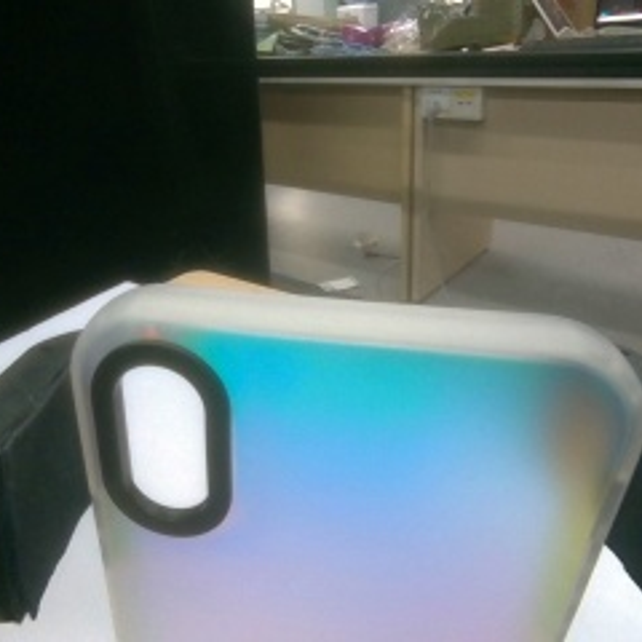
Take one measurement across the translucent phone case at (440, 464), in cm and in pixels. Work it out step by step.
Actual span ≈ 6.8 cm
Endpoints: (86, 464), (635, 464)
Span in pixels = 635 - 86 = 549 px
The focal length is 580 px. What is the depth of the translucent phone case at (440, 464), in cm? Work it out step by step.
Distance = focal length * actual span / span in pixels = 580 * 6.8 / 549 = 7.2 cm
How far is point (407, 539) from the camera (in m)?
0.076
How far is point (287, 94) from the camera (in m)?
1.824
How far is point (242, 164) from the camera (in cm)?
143.8
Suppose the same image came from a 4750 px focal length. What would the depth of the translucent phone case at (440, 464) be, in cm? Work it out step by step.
Distance = focal length * actual span / span in pixels = 4750 * 6.8 / 549 = 58.8 cm
